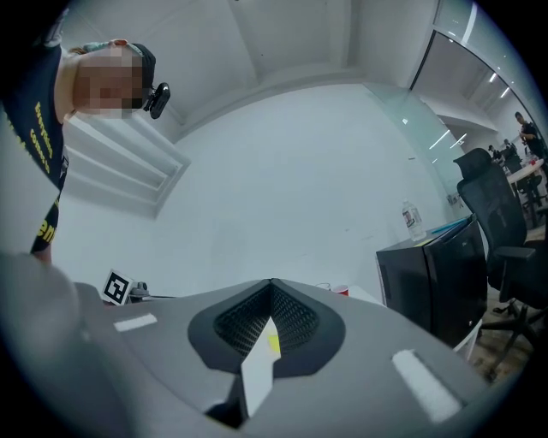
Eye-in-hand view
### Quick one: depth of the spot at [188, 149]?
1.151 metres

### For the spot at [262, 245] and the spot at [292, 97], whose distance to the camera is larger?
The spot at [292, 97]

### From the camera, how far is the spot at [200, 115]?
1.484 metres

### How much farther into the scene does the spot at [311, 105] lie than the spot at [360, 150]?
0.185 metres

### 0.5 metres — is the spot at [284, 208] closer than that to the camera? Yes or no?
No

